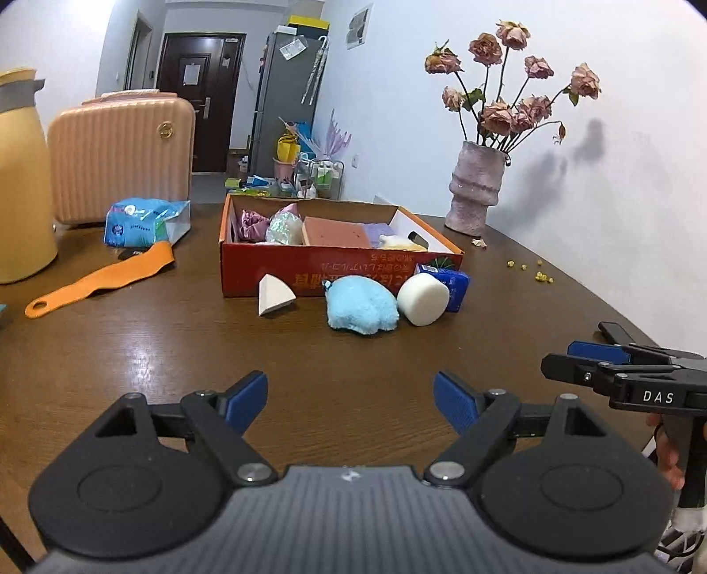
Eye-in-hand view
(1) depth of the orange shoehorn at (102, 281)
Reply in plain English.
Solution: From the lens, the orange shoehorn at (102, 281) is about 34.4 cm away.
(2) depth of the orange cardboard box at (340, 270)
Reply in plain English.
Solution: From the lens, the orange cardboard box at (340, 270) is about 40.5 cm away.
(3) depth of the blue tissue pack at (451, 283)
Reply in plain English.
Solution: From the lens, the blue tissue pack at (451, 283) is about 42.5 cm away.
(4) depth of the white round sponge at (423, 298)
Reply in plain English.
Solution: From the lens, the white round sponge at (423, 298) is about 37.9 cm away.
(5) depth of the pink suitcase at (119, 150)
Reply in plain English.
Solution: From the lens, the pink suitcase at (119, 150) is about 43.9 cm away.
(6) depth of the blue tissue bag at (142, 221)
Reply in plain English.
Solution: From the lens, the blue tissue bag at (142, 221) is about 42.9 cm away.
(7) Judging from the image, how far is the pink suitcase at (119, 150) from the orange shoehorn at (102, 281)? Reply in plain English.
Solution: Taking depth into account, the pink suitcase at (119, 150) and the orange shoehorn at (102, 281) are 27.1 cm apart.
(8) Is the camera closer to the brown sponge at (337, 231) than to the fluffy blue toy at (361, 303)? Yes or no?
Solution: no
